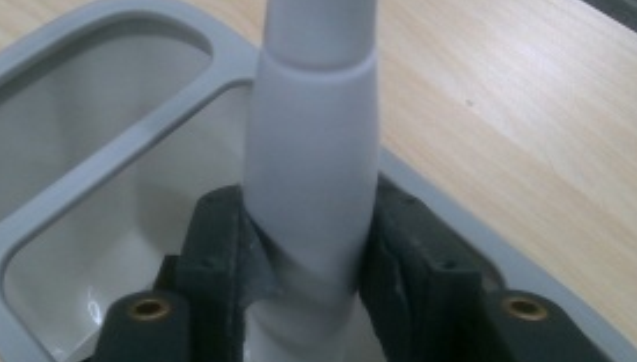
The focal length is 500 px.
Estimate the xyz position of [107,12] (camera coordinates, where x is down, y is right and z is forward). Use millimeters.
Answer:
(-39, -49, 112)

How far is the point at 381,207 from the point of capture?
0.093m

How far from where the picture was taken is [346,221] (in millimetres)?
87

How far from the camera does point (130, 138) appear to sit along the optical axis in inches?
3.89

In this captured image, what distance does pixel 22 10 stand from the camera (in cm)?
24.8

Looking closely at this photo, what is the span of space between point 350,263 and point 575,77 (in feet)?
0.795

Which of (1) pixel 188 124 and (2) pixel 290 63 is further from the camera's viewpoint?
(1) pixel 188 124

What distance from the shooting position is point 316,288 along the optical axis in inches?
3.63

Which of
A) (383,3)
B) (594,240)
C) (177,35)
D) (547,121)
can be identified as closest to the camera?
(177,35)

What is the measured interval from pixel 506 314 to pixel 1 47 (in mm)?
261

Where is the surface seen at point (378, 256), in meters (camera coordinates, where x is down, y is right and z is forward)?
(0.013, 0.010, 0.090)

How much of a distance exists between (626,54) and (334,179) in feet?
0.924

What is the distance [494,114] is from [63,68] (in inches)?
8.33

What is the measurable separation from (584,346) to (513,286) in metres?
0.017

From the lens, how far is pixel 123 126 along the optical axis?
133mm

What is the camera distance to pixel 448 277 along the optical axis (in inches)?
2.94

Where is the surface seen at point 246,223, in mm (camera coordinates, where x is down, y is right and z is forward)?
(8, -13, 90)

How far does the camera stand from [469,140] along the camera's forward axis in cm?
25.5

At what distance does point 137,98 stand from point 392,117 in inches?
5.88

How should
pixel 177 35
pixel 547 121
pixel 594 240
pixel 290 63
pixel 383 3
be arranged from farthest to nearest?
pixel 383 3 > pixel 547 121 > pixel 594 240 > pixel 177 35 > pixel 290 63

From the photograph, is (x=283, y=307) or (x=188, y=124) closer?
(x=283, y=307)

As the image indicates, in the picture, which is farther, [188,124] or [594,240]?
[594,240]

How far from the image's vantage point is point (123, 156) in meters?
0.097
